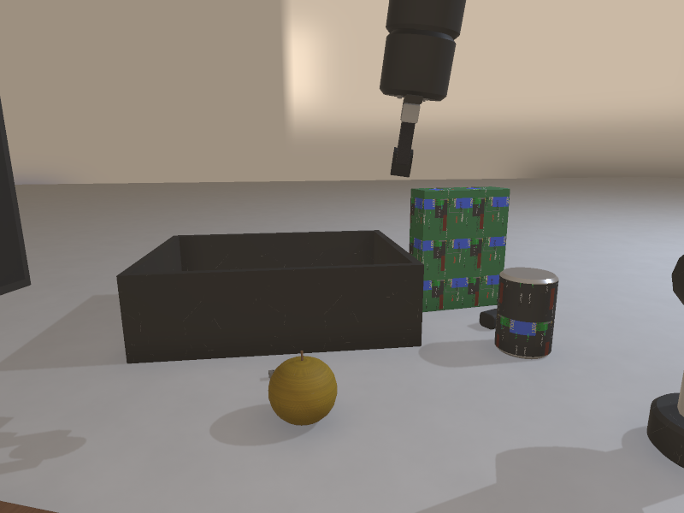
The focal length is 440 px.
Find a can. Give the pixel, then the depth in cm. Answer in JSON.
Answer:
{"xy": [526, 312], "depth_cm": 57.6}

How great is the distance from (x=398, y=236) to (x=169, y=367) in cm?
104.7

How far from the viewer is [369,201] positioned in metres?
2.71

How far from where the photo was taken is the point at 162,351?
23.17 inches

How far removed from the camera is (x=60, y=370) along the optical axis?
568 millimetres

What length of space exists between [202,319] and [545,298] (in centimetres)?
44.7

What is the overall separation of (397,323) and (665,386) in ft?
1.06

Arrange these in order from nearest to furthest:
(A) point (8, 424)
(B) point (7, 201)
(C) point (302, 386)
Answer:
(C) point (302, 386), (A) point (8, 424), (B) point (7, 201)

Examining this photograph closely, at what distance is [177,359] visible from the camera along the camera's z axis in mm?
593

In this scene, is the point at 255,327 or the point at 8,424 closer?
the point at 8,424

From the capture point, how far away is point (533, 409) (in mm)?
476

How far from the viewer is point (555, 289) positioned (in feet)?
1.89

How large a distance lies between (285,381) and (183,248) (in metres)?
0.50

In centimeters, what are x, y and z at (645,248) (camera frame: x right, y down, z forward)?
(88.6, -2.4, 129.5)

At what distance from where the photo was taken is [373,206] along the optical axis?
243.0 cm

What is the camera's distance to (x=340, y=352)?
0.62m

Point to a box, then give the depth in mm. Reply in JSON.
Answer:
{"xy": [459, 244], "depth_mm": 762}

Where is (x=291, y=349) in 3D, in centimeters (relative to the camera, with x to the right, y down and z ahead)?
(-6.9, 12.8, 61.1)

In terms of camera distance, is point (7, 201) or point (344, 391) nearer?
point (344, 391)
